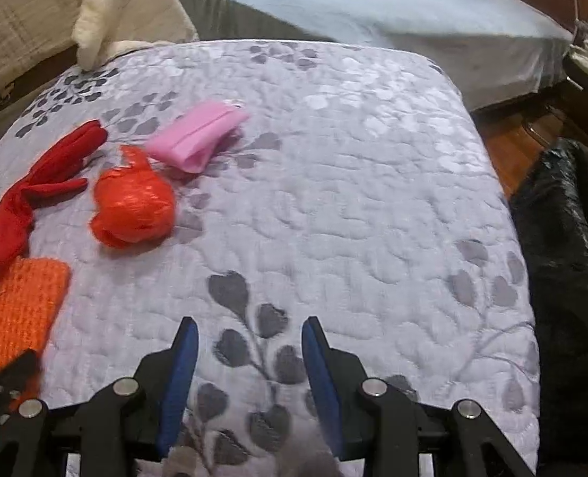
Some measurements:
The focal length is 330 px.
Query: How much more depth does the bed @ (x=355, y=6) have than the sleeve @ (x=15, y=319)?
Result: ~17.8 inches
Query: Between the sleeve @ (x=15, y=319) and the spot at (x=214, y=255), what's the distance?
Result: ~5.7 inches
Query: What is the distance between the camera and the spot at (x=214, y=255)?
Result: ~7.8 inches
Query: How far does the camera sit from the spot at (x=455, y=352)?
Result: ~6.5 inches
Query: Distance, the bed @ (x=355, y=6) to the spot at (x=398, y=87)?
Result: ~18.4 inches
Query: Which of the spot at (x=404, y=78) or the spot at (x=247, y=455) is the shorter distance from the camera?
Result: The spot at (x=247, y=455)
